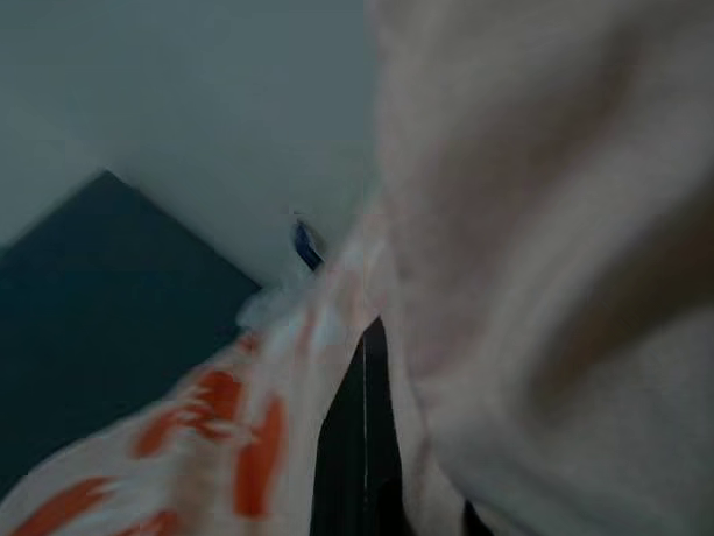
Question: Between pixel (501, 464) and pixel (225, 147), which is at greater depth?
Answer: pixel (225, 147)

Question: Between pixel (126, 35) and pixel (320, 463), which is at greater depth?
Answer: pixel (126, 35)

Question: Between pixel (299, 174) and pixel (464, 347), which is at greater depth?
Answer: pixel (299, 174)

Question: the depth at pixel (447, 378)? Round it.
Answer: around 7 centimeters

